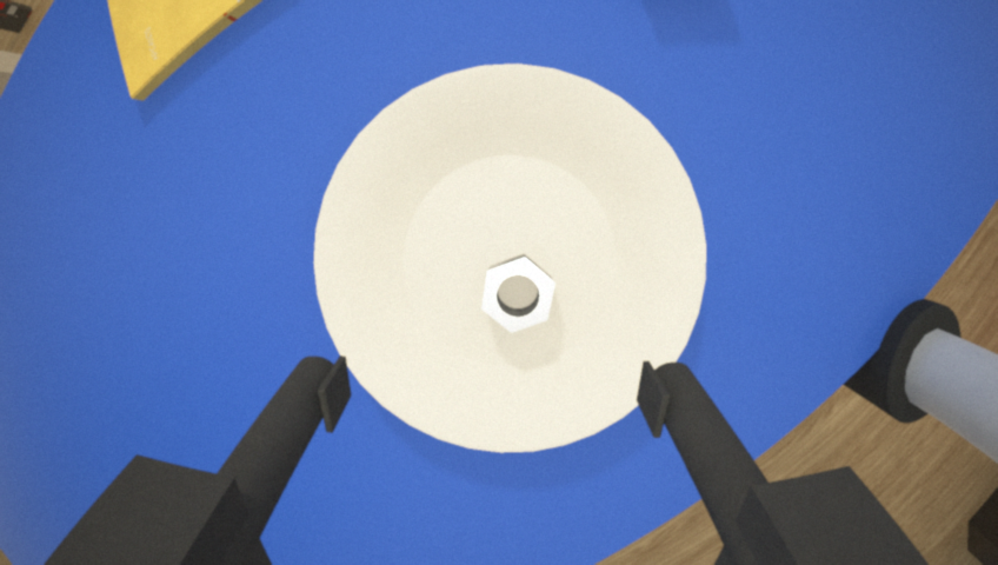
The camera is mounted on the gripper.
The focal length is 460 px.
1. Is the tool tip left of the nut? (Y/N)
Y
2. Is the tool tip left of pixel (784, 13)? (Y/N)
Y
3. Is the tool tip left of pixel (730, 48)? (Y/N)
Y
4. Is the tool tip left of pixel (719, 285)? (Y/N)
Y
